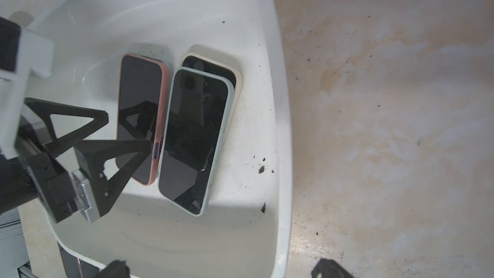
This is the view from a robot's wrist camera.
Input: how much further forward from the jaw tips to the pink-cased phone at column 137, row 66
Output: Still 19.3 centimetres.
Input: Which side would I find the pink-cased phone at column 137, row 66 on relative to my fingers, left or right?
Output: Easy: left.
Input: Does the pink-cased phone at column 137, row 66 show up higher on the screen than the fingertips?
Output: Yes.
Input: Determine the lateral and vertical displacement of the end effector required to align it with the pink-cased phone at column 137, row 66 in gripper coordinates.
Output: You'd move 10.6 centimetres to the left and 6.0 centimetres up.
